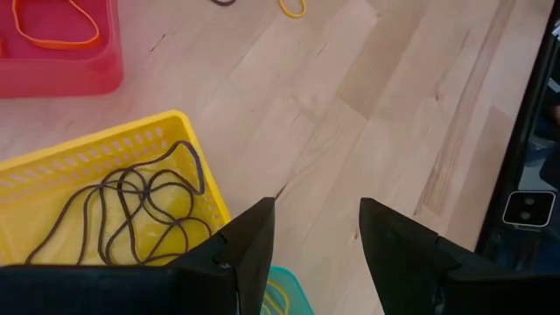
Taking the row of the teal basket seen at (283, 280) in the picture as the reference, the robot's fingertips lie above it.
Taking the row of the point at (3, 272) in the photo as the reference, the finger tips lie above it.
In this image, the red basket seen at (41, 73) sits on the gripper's left.
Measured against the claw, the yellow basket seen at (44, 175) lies left.
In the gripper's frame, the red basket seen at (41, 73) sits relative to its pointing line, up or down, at 5 cm up.
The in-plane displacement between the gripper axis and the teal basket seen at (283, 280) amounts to 1 cm to the left and 9 cm down.
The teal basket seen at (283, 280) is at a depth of 20 cm.
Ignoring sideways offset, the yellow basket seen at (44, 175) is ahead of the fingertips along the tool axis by 7 cm.
